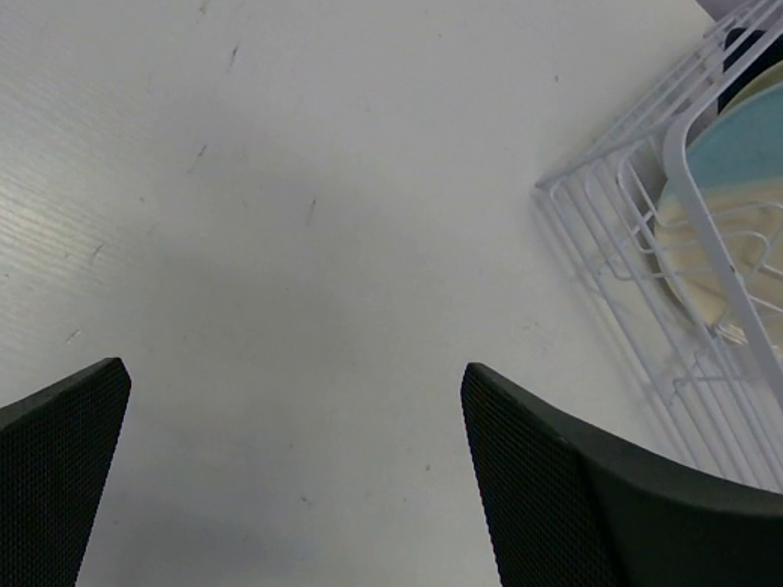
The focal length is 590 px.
How much more must the gripper move forward for its fingers to be level with the rack at pixel (619, 222)? Reply in plain English. 22.3 cm or so.
How far sideways must you move the gripper to be aligned with the rack at pixel (619, 222)? Reply in plain English. Something like 21.5 cm to the right.
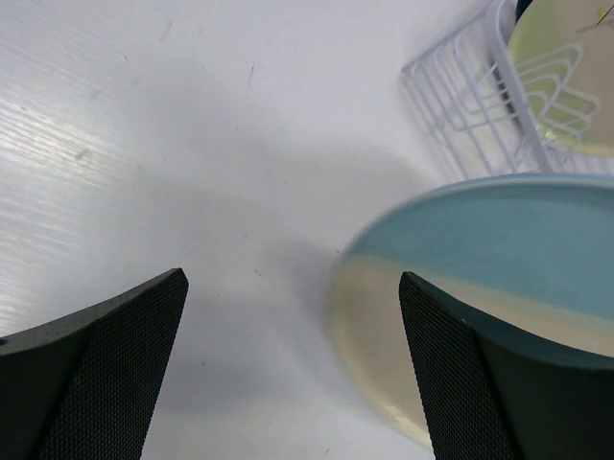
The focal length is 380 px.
How much more must the gripper move forward for its fingers to be level with the plate at pixel (499, 259)? Reply in plain English. 1.2 cm or so.
How far sideways must you move the gripper to be aligned with the plate at pixel (499, 259)? Reply in plain English. Something like 8.8 cm to the right.
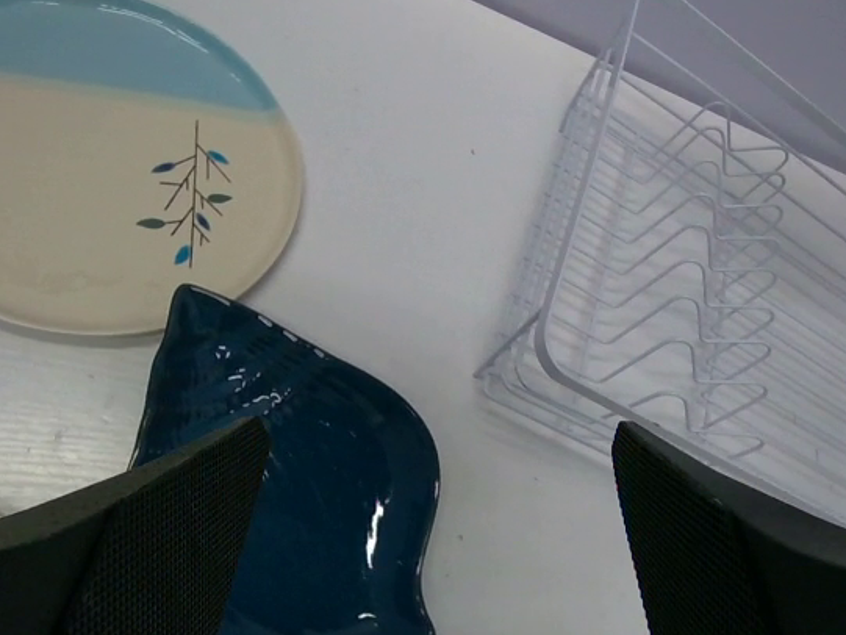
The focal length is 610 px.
How much more must the gripper move forward for its fingers to be level with the rack at pixel (729, 338)? Reply in plain English. 25.3 cm or so.
How far sideways must you move the gripper to be aligned with the rack at pixel (729, 338)? Reply in plain English. Something like 22.3 cm to the right.
